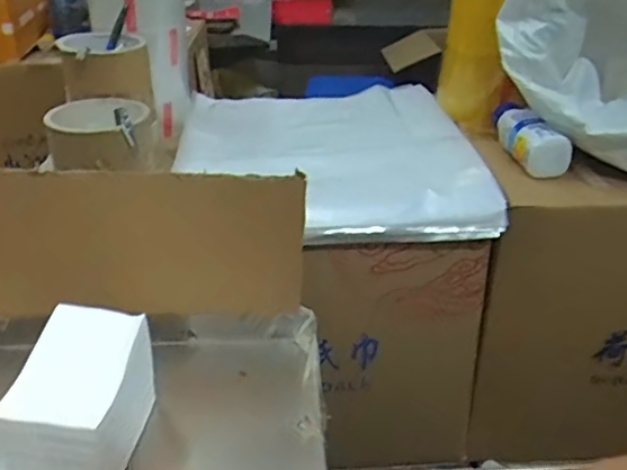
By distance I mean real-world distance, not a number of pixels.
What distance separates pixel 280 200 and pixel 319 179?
7.44 inches

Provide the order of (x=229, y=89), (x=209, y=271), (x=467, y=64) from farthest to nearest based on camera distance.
(x=229, y=89) → (x=467, y=64) → (x=209, y=271)

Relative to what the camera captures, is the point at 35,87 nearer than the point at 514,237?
No

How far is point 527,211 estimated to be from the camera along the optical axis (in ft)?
2.038

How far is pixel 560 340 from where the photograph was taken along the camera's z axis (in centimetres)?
70.9

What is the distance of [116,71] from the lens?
668mm

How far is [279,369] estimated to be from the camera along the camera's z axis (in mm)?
555

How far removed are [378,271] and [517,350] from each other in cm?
19.7

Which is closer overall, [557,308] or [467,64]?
[557,308]

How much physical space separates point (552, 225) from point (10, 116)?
1019mm

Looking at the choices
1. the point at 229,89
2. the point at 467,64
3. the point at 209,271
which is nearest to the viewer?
the point at 209,271

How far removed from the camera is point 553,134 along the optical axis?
25.38 inches

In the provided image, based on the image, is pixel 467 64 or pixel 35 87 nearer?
pixel 467 64

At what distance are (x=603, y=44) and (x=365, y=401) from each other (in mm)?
539

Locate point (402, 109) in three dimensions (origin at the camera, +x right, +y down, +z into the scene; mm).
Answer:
(113, -160, 805)

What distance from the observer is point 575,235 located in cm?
63.4

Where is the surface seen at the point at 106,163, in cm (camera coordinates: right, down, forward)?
(-19.7, -6.8, 59.5)

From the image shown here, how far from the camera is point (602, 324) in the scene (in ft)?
2.281

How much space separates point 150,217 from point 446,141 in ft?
1.172

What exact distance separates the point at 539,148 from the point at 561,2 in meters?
0.141

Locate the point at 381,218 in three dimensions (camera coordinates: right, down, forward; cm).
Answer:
(6.6, -1.6, 62.1)

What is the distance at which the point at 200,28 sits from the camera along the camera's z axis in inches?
49.81

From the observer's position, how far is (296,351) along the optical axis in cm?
55.1
